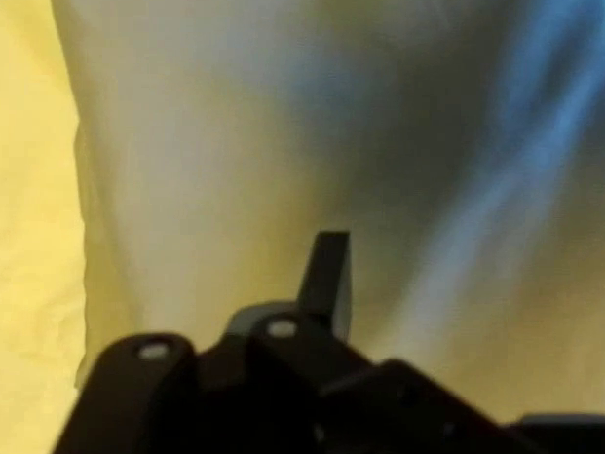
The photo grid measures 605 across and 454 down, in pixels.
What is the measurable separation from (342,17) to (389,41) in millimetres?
17

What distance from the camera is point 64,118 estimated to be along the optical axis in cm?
28.2

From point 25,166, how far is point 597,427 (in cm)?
25.3

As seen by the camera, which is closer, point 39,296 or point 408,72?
point 408,72

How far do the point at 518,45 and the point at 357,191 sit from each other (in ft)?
0.221

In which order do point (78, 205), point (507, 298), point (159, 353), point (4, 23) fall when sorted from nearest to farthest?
point (159, 353) → point (507, 298) → point (4, 23) → point (78, 205)

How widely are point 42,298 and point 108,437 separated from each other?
0.233 meters

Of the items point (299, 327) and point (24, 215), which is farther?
point (24, 215)

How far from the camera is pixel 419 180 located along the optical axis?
8.55 inches

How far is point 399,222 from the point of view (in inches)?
8.58

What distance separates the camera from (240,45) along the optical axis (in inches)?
8.94

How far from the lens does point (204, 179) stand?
229 mm

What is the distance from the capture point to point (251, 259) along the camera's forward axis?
227 millimetres

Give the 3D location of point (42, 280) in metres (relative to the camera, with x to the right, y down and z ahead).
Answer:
(-0.104, 0.021, 0.311)

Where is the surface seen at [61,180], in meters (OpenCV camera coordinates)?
(-0.092, -0.018, 0.292)

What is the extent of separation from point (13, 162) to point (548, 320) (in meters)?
0.210

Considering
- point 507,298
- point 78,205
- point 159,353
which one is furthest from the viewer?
point 78,205

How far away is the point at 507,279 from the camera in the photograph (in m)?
0.214

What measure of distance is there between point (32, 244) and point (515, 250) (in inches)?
7.69

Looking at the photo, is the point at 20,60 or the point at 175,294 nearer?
the point at 175,294

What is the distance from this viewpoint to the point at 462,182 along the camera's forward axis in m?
0.214

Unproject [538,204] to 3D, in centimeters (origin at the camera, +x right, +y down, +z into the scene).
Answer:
(7.2, -0.7, 21.2)

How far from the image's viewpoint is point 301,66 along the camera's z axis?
0.224 metres
